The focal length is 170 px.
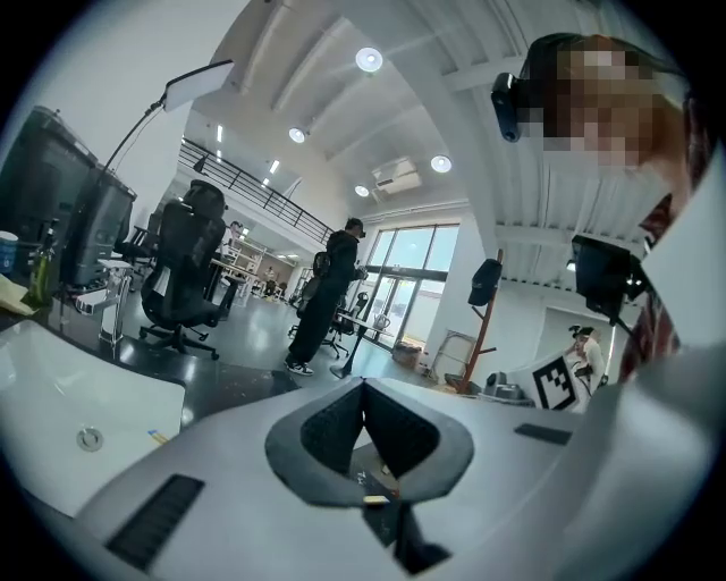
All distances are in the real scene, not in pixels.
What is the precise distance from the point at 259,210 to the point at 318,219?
2.340 meters

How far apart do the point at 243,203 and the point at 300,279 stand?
344.6cm

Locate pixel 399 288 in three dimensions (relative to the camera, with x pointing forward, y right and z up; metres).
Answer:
(5.343, 1.218, 0.103)

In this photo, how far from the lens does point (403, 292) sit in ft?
17.087

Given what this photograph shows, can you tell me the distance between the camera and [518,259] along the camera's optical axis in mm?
2289

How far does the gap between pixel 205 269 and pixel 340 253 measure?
115.6 centimetres

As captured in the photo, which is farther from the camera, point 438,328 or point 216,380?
point 438,328

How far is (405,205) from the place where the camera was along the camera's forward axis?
550.4 cm

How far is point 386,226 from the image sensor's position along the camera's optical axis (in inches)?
256.31

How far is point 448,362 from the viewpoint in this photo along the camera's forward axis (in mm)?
3365

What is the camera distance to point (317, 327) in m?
1.694

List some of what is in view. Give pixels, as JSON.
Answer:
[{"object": "sink", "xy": [79, 409]}]

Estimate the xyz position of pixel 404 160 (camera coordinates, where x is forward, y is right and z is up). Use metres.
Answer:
(4.133, 1.234, 3.786)

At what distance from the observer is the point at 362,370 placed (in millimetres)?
2543

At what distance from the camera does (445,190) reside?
457.3cm

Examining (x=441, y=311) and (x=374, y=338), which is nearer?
(x=441, y=311)

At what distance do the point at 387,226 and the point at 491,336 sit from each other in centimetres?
521.7

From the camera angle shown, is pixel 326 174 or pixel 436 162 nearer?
pixel 436 162
